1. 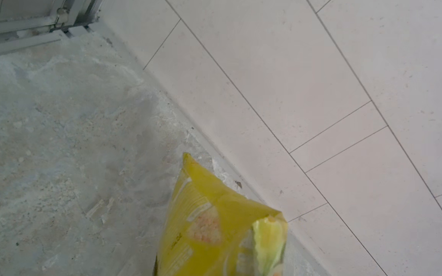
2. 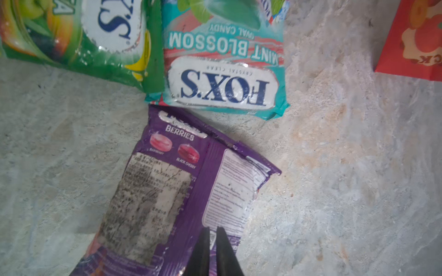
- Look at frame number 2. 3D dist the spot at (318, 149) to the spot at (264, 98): 11.3 centimeters
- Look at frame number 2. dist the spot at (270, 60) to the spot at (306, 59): 8.4 centimeters
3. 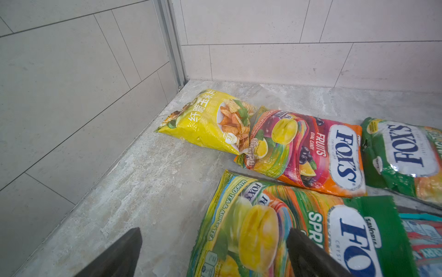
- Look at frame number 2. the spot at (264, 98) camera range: 13.3 centimeters
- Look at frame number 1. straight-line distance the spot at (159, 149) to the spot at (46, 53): 13.3 centimeters
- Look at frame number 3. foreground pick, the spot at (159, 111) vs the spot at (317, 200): the spot at (317, 200)
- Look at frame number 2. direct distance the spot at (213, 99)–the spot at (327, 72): 16.0 centimeters
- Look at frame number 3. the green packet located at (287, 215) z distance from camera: 14.0 centimeters
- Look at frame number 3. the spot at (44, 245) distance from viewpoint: 18.0 centimeters
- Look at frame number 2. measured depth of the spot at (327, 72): 18.9 centimeters
